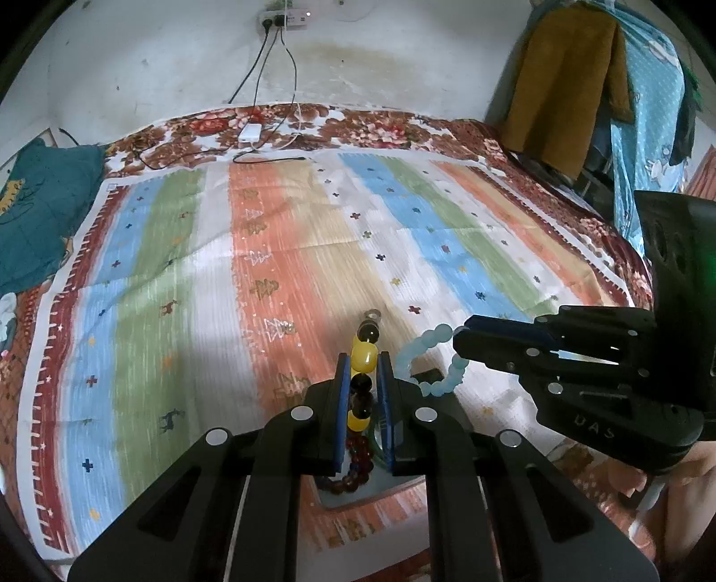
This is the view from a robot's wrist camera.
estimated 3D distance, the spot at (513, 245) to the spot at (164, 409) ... 72.0 cm
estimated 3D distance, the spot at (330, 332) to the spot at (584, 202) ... 128.0 cm
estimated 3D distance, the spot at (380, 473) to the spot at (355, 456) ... 3.1 cm
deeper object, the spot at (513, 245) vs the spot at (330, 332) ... the spot at (513, 245)
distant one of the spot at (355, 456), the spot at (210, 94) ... the spot at (210, 94)
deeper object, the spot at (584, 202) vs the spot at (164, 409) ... the spot at (584, 202)
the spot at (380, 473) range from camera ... 22.5 cm
